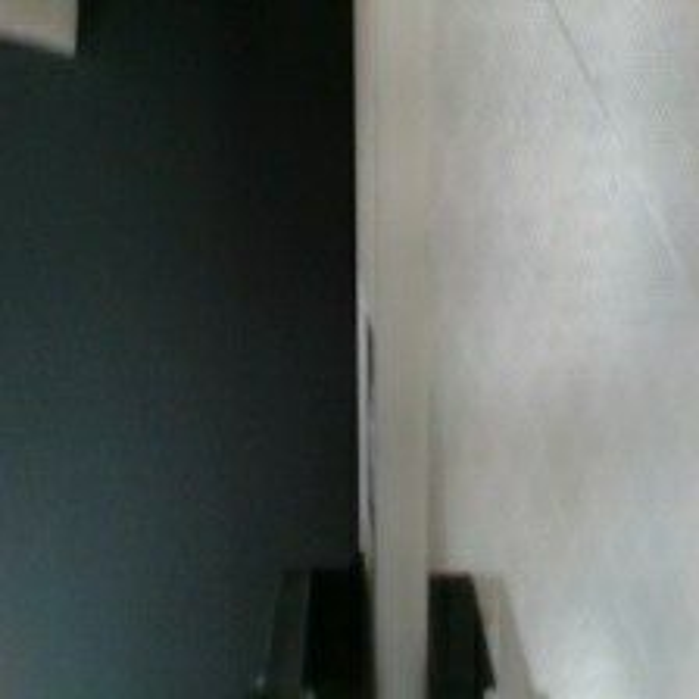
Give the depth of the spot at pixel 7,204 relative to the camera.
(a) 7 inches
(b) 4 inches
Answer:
(b)
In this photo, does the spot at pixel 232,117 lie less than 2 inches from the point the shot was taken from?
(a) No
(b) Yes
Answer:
(a)
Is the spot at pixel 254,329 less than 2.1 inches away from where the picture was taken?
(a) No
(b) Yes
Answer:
(a)
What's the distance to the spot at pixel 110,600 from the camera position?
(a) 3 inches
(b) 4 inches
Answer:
(b)
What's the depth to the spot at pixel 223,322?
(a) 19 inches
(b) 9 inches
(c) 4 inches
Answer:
(c)
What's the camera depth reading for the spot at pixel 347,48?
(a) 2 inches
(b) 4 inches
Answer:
(b)
